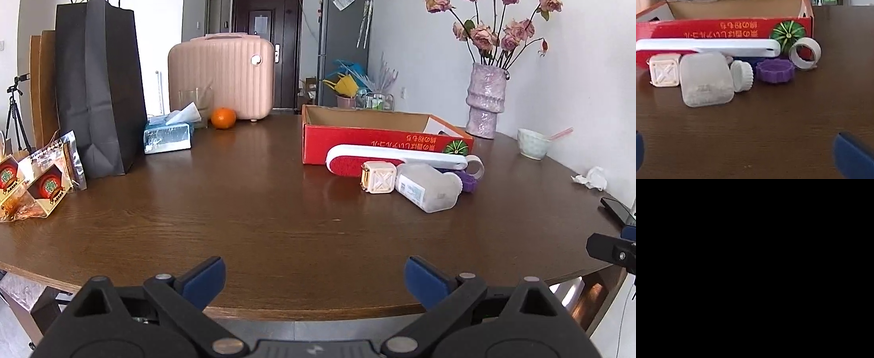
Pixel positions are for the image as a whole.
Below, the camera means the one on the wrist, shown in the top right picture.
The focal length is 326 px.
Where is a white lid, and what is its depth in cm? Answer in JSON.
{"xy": [742, 75], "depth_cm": 40.2}
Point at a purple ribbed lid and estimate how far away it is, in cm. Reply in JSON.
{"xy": [775, 71], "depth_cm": 42.7}
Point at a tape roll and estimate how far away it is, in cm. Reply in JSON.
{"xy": [806, 53], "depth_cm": 49.5}
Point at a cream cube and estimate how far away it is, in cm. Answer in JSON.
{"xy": [665, 71], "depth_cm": 44.3}
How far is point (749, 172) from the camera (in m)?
0.270
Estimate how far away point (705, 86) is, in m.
0.385
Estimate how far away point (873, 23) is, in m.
0.714
